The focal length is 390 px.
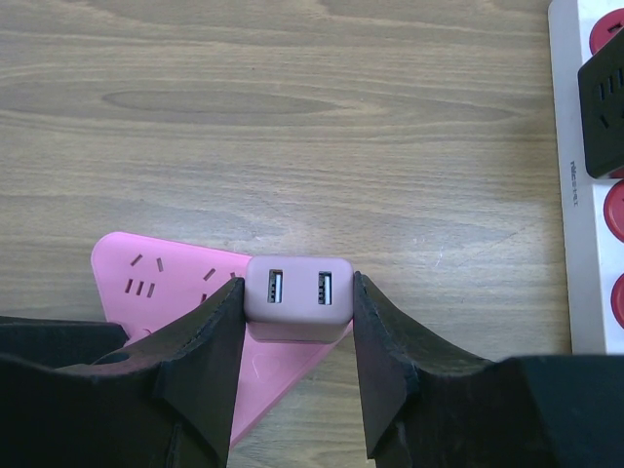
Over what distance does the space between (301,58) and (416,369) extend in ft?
0.75

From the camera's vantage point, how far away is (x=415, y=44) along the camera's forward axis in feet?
0.79

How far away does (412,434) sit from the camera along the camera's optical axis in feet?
0.21

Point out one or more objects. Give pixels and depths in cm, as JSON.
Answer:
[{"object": "black adapter", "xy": [604, 107], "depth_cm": 17.2}, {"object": "mauve two-port USB plug", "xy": [299, 287], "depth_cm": 13.7}, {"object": "white power strip", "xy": [586, 195], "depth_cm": 19.9}]

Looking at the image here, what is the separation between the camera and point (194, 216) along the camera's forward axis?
23.9cm

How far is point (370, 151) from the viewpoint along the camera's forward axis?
9.24 inches

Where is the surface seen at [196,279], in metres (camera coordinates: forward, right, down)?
(0.201, -0.061, 0.022)

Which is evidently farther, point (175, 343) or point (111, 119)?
point (111, 119)

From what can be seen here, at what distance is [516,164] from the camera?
0.23m

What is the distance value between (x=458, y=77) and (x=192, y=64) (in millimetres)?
170

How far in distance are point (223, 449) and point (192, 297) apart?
10.2 cm

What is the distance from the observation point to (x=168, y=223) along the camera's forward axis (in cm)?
23.9

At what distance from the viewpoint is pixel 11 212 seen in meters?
0.25

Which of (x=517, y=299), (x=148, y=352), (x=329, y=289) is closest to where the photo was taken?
(x=148, y=352)

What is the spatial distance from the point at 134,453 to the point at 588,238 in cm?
22.1

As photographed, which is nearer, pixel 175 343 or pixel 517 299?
pixel 175 343

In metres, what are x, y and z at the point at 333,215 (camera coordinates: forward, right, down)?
(0.232, 0.012, -0.012)

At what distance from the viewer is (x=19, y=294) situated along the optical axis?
0.793 ft
